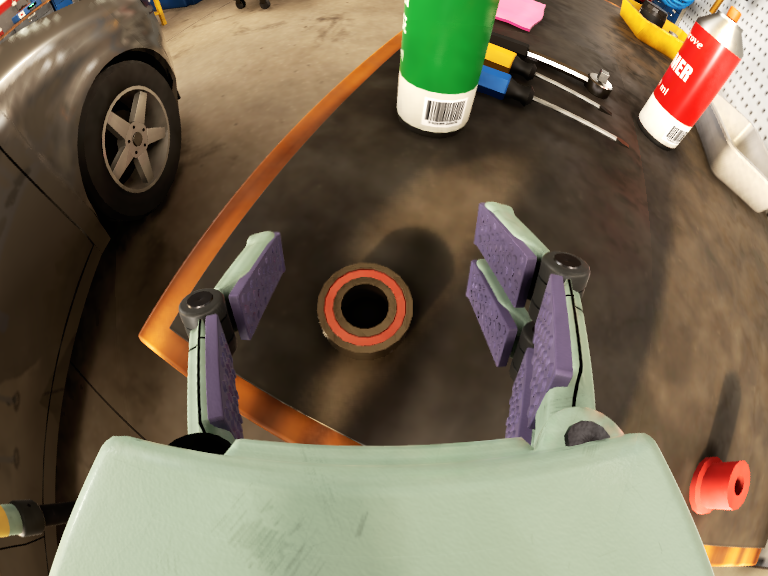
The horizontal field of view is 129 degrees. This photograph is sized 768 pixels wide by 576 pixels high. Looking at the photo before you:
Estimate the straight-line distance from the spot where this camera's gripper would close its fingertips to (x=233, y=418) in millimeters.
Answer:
79

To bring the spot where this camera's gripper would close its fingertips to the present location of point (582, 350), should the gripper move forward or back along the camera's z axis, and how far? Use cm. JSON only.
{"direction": "back", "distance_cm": 6.8}

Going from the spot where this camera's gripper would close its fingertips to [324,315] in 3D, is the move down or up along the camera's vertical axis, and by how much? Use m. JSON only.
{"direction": "down", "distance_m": 0.023}

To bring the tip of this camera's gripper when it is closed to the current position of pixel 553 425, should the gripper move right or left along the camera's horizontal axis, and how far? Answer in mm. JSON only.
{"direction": "right", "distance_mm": 27}

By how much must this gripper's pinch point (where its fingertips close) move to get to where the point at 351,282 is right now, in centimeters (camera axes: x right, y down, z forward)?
(-1.6, 0.6, 5.8)

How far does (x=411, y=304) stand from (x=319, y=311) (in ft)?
0.163

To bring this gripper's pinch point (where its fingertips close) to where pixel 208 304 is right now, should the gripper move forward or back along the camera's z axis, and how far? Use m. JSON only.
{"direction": "back", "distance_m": 0.040}

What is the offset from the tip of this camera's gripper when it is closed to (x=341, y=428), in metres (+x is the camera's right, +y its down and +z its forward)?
(-0.021, 0.085, 0.045)

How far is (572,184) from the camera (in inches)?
9.96

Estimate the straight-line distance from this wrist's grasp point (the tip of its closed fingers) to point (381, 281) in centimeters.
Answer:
5.9

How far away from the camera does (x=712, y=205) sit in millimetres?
266

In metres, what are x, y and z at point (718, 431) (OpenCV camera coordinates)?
(0.278, 0.119, 0.168)

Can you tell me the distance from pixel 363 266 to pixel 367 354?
1.95 inches

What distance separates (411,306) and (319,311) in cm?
5.0

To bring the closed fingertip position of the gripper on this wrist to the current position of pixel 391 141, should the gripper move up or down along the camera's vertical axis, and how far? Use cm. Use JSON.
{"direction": "up", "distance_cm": 11.0}

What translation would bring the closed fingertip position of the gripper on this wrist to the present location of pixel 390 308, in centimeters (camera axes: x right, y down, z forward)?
(0.6, 2.0, 5.3)

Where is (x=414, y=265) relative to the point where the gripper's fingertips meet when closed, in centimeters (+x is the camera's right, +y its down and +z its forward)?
(2.2, -0.6, 8.6)

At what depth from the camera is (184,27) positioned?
2.093m

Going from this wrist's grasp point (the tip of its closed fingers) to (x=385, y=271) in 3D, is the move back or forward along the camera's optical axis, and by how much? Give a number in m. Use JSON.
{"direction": "forward", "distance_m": 0.061}

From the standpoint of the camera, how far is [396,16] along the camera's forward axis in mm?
2031
